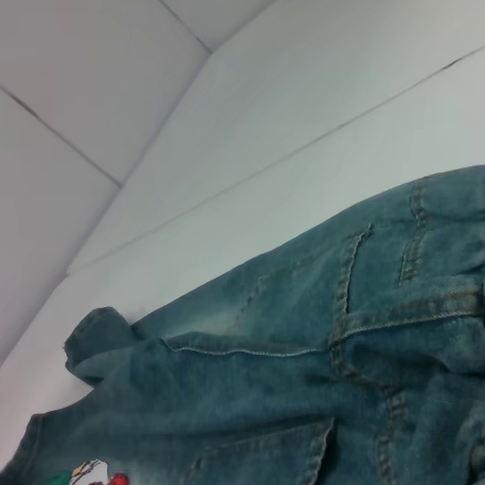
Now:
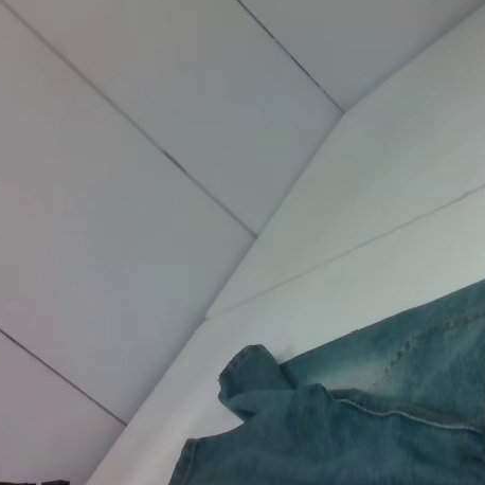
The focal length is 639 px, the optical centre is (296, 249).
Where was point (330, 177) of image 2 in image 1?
[197, 120]
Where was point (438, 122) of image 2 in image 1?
[301, 60]
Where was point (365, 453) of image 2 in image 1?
[214, 398]
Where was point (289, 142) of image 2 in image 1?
[153, 84]
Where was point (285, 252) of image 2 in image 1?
[149, 200]
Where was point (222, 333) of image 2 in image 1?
[84, 287]
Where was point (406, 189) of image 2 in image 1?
[268, 129]
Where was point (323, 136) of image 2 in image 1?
[190, 78]
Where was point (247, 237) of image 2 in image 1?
[111, 187]
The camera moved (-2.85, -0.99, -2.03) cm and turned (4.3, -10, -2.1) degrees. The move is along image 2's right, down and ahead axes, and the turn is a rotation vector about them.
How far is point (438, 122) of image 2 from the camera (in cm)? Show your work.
Match in image 1: (301, 60)
Lens distortion: small
With the camera's turn undone = (301, 60) rotated by (-4.3, 10, 2.1) degrees = (419, 111)
Parallax in x = 419 - 438 = -19 px
Pixels from centre = 419 - 296 = 123 px
Depth = (focal length * move right - pixels from centre * move ahead) / parallax = (639 * (-2.85) - 123 * (-2.03)) / (-19) = (-1821.15 - (-249.69)) / (-19) = -1571.46 / (-19) = 82.7 cm
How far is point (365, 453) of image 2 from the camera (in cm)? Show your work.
Match in image 1: (214, 398)
Lens distortion: small
With the camera's turn undone = (214, 398) rotated by (-4.3, 10, 2.1) degrees = (319, 447)
Parallax in x = 319 - 365 = -46 px
Pixels from centre = 319 - 296 = 23 px
Depth = (focal length * move right - pixels from centre * move ahead) / parallax = (639 * (-2.85) - 23 * (-2.03)) / (-46) = (-1821.15 - (-46.69)) / (-46) = -1774.46 / (-46) = 38.6 cm
